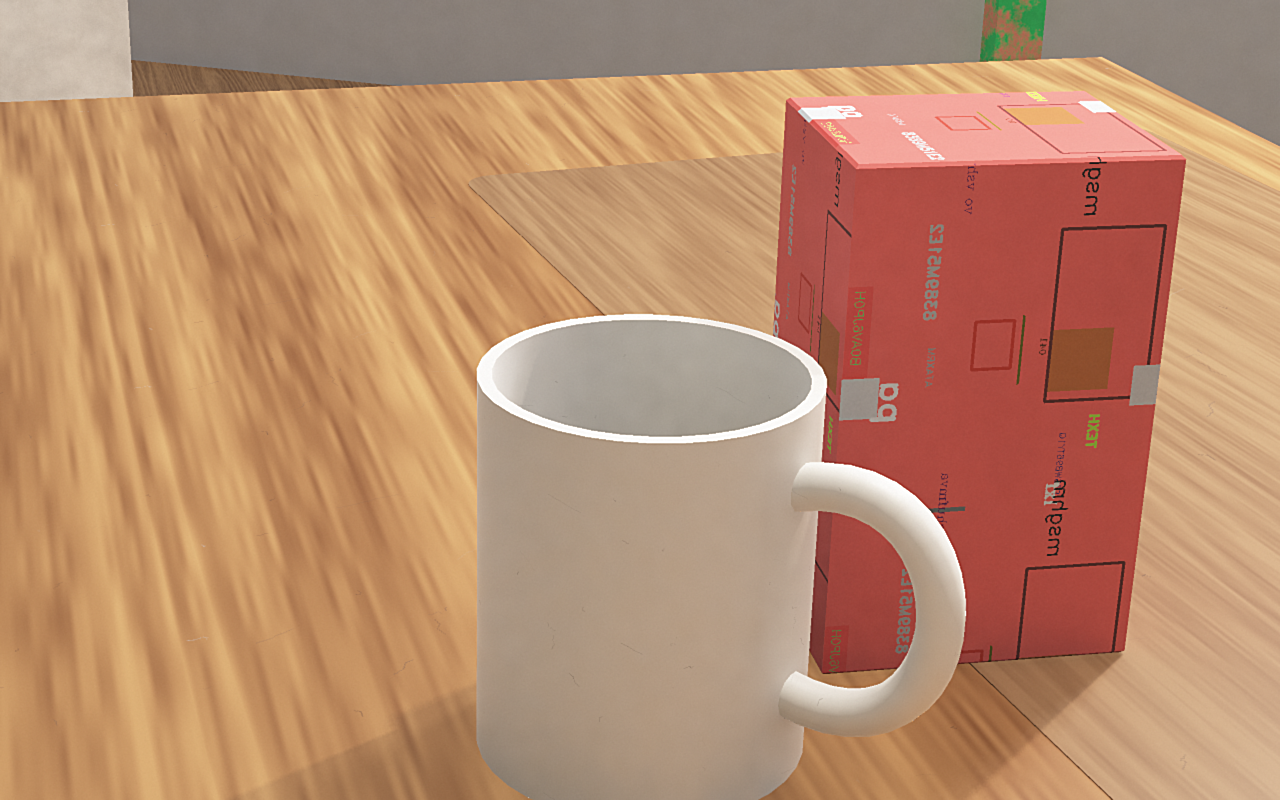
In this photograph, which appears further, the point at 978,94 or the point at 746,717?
the point at 978,94

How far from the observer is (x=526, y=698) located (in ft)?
1.500

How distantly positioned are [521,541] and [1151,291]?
0.511 feet

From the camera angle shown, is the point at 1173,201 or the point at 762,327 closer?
the point at 1173,201

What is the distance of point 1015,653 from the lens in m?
0.525

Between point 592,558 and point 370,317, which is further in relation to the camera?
point 370,317

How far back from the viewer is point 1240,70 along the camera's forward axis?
381.5 cm

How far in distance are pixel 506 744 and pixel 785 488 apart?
82 mm

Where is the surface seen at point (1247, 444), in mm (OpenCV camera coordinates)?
(178, 13, 653)

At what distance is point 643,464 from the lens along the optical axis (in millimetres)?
428

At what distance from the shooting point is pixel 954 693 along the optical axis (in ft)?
1.679

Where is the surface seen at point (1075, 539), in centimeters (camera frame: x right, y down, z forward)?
(10.1, 3.2, 51.6)

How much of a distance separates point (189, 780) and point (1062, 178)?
0.226m

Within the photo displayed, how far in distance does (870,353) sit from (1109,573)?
8.5 centimetres

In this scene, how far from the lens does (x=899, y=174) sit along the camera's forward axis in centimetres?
47.3

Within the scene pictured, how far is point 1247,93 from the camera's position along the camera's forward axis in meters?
3.826

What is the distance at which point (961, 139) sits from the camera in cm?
49.2

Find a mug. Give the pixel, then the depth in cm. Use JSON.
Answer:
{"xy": [673, 563], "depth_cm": 43.6}
